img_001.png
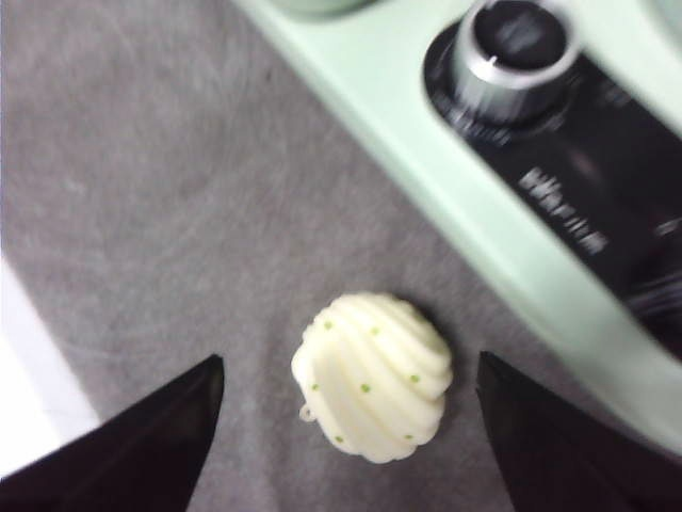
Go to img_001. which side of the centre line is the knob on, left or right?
Right.
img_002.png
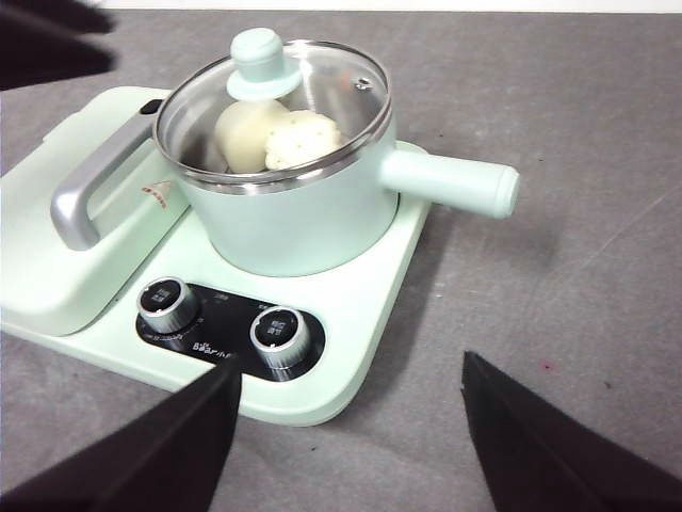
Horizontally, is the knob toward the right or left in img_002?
Left.
